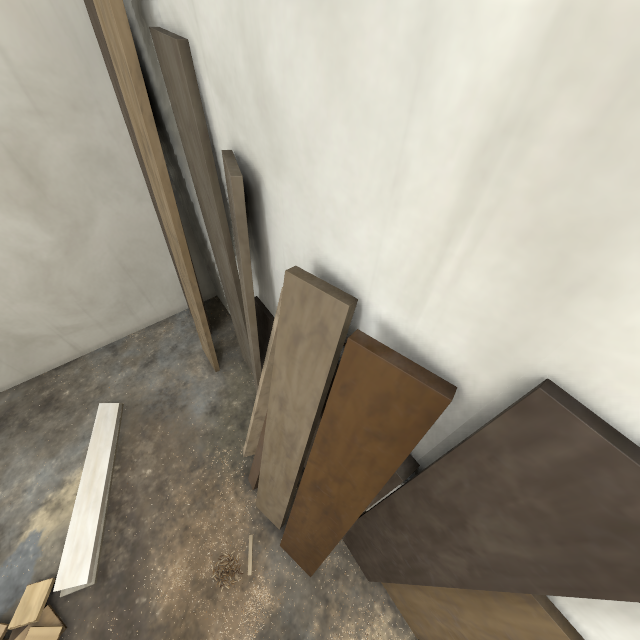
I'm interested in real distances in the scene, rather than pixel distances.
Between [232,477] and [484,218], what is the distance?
1356mm

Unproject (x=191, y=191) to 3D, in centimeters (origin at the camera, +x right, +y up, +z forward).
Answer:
(-49.1, 49.1, 108.9)

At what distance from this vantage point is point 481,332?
294 mm

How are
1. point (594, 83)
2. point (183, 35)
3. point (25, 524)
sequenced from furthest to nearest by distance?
point (25, 524)
point (183, 35)
point (594, 83)

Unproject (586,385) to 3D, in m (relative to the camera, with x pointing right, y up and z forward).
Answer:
(0.218, -0.054, 0.233)

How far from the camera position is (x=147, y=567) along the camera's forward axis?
3.432ft

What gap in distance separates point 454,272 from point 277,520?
1170 mm

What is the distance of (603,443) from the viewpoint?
22.5 centimetres

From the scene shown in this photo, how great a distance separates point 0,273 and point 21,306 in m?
0.177

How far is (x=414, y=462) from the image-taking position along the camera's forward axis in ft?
1.832

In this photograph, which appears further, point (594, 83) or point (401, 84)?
point (401, 84)

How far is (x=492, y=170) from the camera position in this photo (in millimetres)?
217

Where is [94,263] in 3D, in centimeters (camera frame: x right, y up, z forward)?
(-104.6, 26.2, 132.2)

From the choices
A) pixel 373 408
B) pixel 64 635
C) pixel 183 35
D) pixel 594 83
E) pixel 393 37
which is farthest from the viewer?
pixel 64 635

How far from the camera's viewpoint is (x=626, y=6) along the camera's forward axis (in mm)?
137

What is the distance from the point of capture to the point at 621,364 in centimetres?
20.6

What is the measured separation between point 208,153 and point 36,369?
159.7cm

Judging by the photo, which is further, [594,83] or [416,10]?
[416,10]

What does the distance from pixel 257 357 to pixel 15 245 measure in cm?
106.6

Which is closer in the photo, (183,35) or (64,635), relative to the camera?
(183,35)

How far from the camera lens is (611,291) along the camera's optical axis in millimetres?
192

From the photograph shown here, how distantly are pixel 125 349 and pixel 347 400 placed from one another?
1633 millimetres

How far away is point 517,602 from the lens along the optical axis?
17.50 inches
